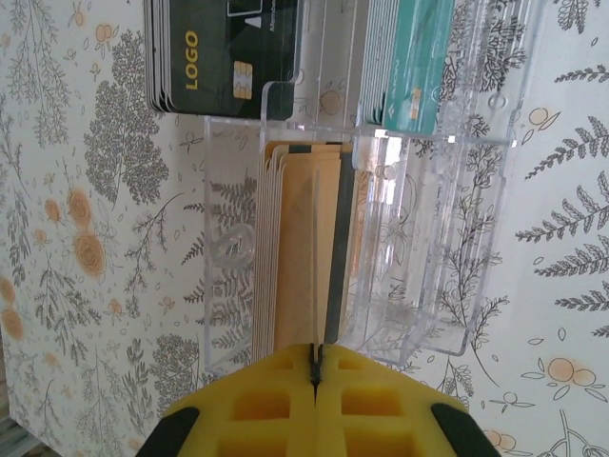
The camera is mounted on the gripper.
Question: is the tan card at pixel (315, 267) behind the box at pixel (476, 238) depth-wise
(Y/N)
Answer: N

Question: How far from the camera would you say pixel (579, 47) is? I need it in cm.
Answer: Looks like 15.5 cm.

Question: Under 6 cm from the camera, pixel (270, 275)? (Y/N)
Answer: N

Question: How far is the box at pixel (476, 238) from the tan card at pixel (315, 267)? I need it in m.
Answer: It comes to 0.096 m.

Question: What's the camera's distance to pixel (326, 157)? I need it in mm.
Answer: It's 134 mm away.

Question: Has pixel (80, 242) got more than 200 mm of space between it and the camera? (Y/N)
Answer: Y

